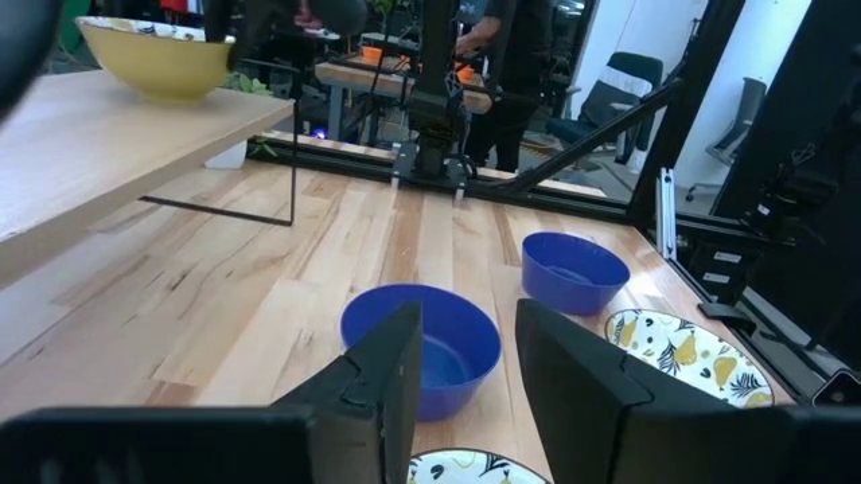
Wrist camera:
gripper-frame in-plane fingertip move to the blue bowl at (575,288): right: 137 mm, down: 141 mm
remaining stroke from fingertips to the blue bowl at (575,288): 317 mm
